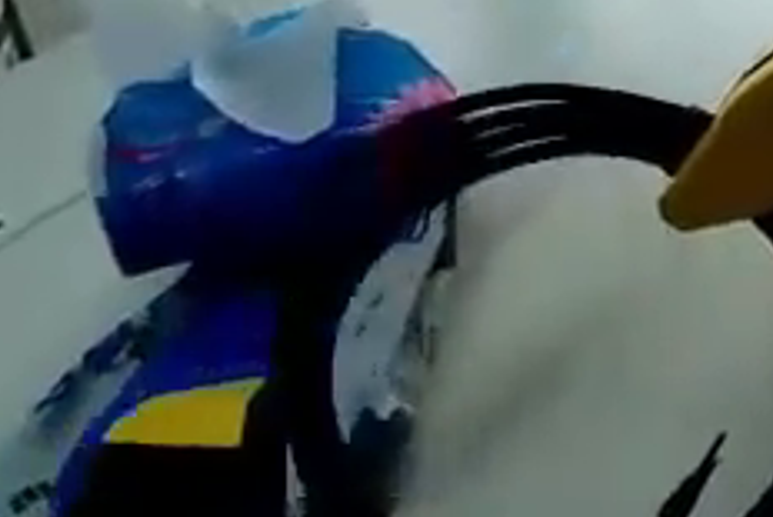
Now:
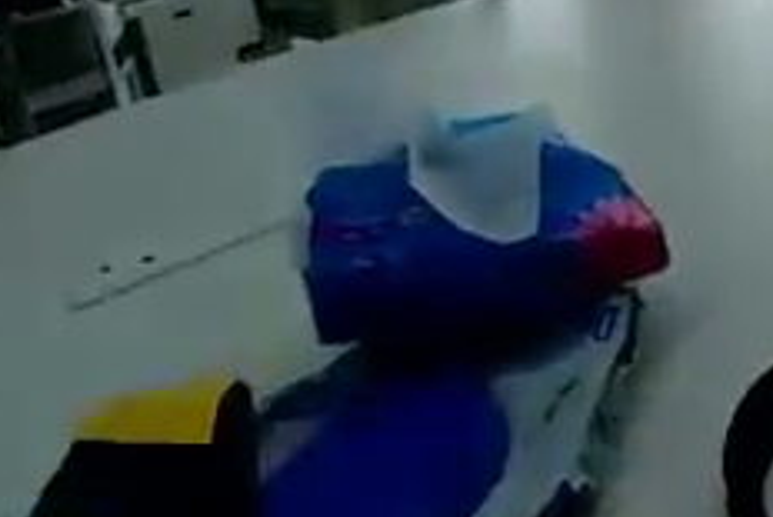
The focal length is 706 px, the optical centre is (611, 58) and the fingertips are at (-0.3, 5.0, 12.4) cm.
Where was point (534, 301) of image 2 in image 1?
[339, 206]
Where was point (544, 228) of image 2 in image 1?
[340, 120]
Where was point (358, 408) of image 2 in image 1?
[175, 346]
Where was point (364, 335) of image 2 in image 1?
[171, 261]
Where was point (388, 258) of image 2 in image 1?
[182, 174]
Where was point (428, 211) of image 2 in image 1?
[222, 119]
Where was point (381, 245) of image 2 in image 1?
[177, 162]
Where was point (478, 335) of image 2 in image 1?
[285, 249]
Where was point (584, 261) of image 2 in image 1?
[385, 152]
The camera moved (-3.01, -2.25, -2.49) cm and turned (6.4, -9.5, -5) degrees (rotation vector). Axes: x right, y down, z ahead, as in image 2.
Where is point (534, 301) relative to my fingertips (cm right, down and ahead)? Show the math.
In image 1: (339, 206)
Lens distortion: too large to triangulate
Depth ≈ 24.7 cm
Right of the camera ≈ -2.8 cm
Down from the camera ≈ 8.9 cm
From the fingertips = (right, down, depth) - fingertips = (-2.8, 8.9, 24.7) - (-0.3, 5.0, 12.4) = (-2.5, 3.9, 12.3) cm
Between the fingers? no
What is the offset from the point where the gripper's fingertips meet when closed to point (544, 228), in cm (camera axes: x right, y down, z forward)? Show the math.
In image 1: (340, 120)
Lens distortion: too large to triangulate
Depth ≈ 25.4 cm
Right of the camera = (x - centre x) × depth / focal length = (544 - 611) × 25.4 / 706 = -2.4 cm
Down from the camera = (y - centre y) × depth / focal length = (228 - 58) × 25.4 / 706 = 6.1 cm
From the fingertips = (right, down, depth) - fingertips = (-2.4, 6.1, 25.4) - (-0.3, 5.0, 12.4) = (-2.1, 1.1, 13.0) cm
Between the fingers? no
